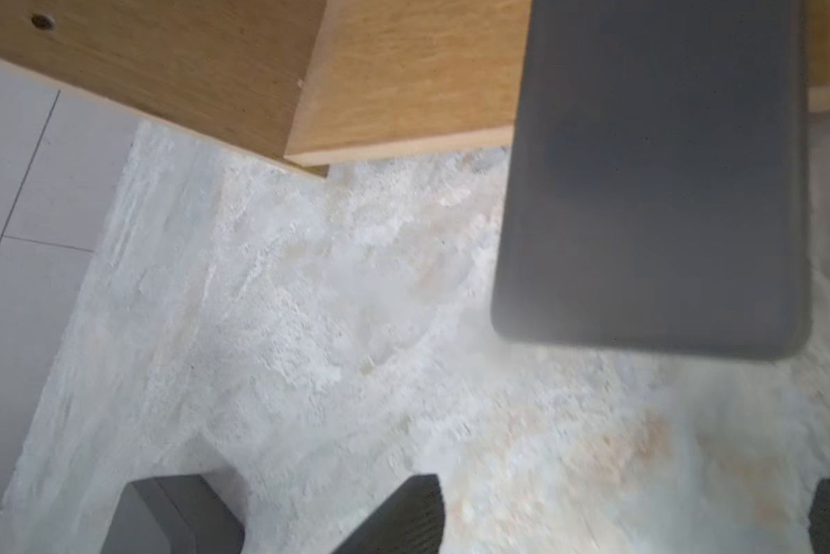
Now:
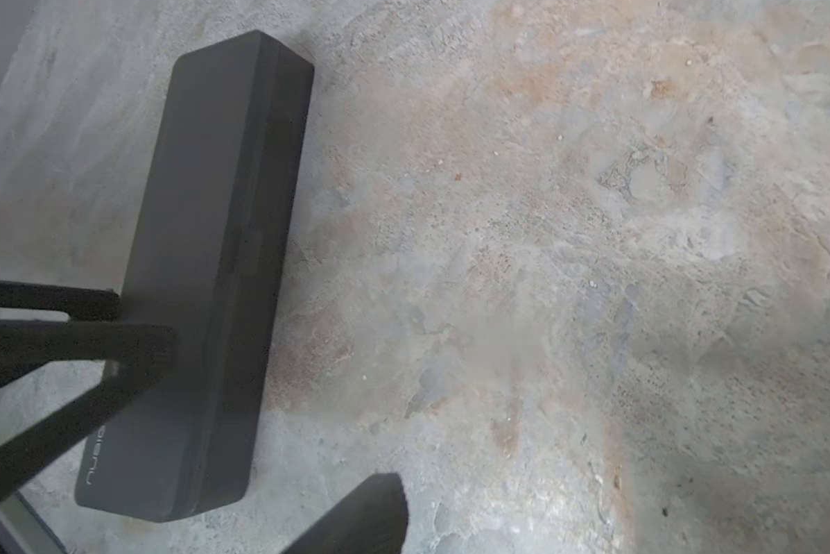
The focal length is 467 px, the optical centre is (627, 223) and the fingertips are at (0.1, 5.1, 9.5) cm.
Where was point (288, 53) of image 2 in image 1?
[216, 509]
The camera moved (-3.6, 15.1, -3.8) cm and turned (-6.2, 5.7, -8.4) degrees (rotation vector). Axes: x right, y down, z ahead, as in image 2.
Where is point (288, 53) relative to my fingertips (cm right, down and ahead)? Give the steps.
Match in image 1: (216, 509)
Lens distortion: small
Corrected for the turn = (216, 509) rotated by (6.2, -5.7, 8.4) degrees = (115, 401)
Disparity in y = 401 − 53 = 348 px
Pixels from centre = 401 − 223 = 178 px
Depth = (focal length × move down − pixels from centre × move ahead) / disparity = (467 × 15.1 − 178 × (-3.8)) / 348 = (7051.7 − (-676.4)) / 348 = 7728.1 / 348 = 22.2 cm
Right of the camera ≈ -16.1 cm
Down from the camera ≈ -7.6 cm
Offset = (right, down, depth) − fingertips = (-16.1, -7.6, 22.2) − (0.1, 5.1, 9.5) = (-16.2, -12.7, 12.7) cm
Between the fingers? no
